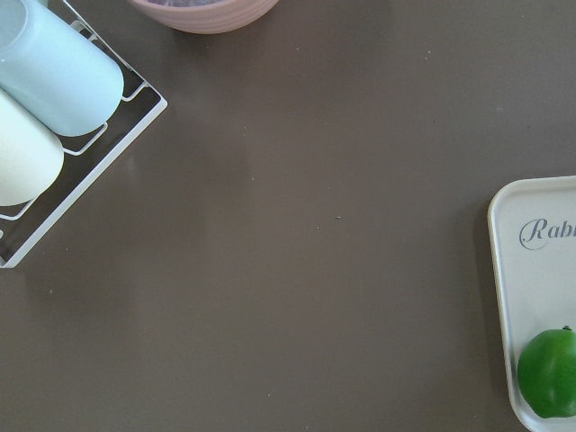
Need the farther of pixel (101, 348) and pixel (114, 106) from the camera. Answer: Pixel (101, 348).
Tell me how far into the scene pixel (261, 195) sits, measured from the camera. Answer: 40.2 centimetres.
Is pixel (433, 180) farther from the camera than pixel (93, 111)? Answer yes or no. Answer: Yes.
